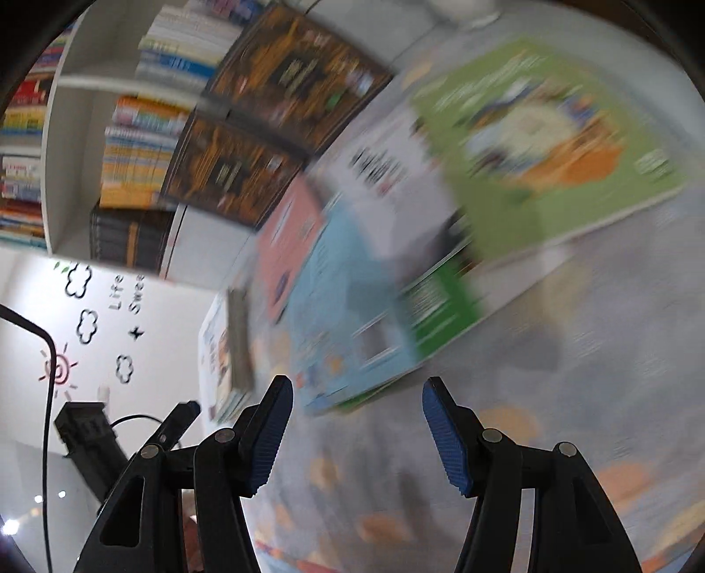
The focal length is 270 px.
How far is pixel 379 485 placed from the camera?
210 millimetres

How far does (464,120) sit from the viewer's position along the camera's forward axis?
18.2cm

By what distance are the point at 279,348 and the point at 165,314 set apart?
168.6cm

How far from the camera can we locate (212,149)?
1.150 ft

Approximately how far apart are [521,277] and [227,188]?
0.486 meters

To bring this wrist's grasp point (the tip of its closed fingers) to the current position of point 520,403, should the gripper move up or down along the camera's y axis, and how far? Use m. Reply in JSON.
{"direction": "down", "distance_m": 0.022}

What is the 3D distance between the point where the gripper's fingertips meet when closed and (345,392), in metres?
0.125

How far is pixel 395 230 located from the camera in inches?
8.76

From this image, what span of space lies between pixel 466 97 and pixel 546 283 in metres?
0.189

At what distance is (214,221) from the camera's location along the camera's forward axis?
0.516 metres

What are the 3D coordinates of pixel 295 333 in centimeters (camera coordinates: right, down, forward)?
(-7.7, 2.8, 34.0)

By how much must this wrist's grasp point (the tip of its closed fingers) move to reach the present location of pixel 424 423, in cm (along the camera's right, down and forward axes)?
(5.1, 4.9, 6.3)

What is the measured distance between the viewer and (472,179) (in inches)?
6.90

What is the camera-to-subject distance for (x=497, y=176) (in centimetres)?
15.8

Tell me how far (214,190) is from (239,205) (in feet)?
0.201

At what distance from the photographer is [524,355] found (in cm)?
14.7

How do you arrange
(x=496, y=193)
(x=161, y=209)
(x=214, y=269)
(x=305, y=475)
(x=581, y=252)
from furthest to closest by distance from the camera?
1. (x=214, y=269)
2. (x=161, y=209)
3. (x=305, y=475)
4. (x=496, y=193)
5. (x=581, y=252)

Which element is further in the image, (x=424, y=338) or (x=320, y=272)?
(x=320, y=272)

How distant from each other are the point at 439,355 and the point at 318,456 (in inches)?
7.45

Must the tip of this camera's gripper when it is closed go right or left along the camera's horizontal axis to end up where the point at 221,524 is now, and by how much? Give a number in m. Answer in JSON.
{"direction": "left", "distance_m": 0.030}

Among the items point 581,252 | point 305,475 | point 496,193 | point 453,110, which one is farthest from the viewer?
point 305,475

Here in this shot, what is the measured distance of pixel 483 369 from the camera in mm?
167

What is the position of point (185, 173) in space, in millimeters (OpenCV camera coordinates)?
(-304, -247, 369)

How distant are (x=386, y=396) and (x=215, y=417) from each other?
15.68 inches

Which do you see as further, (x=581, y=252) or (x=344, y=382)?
(x=344, y=382)

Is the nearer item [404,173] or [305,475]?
[404,173]

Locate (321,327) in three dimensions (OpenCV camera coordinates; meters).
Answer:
(-0.036, 0.017, 0.291)
